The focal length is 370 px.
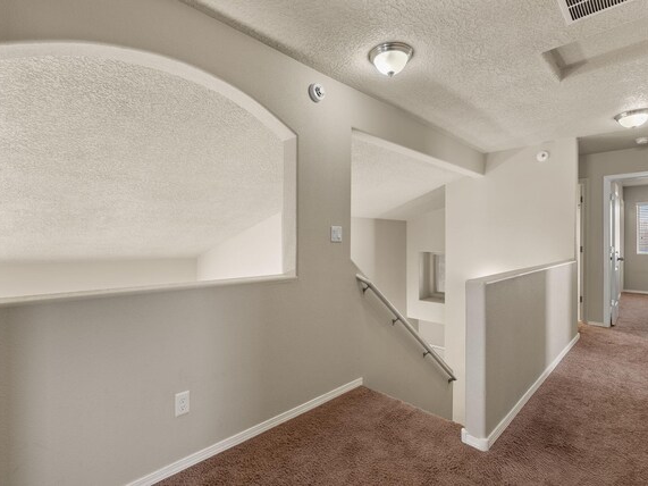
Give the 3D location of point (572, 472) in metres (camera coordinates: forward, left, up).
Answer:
(1.79, -1.23, -1.14)

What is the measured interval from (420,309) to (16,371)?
611 cm

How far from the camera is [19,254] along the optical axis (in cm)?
375

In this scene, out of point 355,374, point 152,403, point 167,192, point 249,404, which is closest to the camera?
point 152,403

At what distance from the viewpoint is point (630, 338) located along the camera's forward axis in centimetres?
411

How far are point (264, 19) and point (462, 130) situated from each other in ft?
8.32

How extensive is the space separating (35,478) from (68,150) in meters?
1.92

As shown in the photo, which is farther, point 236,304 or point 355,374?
point 355,374

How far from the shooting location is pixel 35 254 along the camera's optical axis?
151 inches

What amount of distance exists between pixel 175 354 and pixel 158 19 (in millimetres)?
1620

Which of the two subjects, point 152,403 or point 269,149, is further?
point 269,149

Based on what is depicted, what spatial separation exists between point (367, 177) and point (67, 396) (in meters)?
3.45

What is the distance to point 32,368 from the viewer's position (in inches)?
56.4

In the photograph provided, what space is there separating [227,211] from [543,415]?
346cm

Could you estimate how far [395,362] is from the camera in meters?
3.10

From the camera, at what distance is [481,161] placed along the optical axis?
15.5 ft

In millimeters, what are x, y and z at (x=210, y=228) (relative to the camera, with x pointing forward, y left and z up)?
(4554, 1395, 174)

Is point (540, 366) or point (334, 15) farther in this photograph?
point (540, 366)

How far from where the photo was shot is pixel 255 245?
4835mm

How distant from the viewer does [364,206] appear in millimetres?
5343

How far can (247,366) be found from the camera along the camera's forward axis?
2.09 metres

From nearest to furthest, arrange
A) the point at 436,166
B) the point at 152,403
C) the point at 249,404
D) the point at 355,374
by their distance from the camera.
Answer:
1. the point at 152,403
2. the point at 249,404
3. the point at 355,374
4. the point at 436,166

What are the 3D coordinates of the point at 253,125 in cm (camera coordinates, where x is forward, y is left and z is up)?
(282, 54, 90)
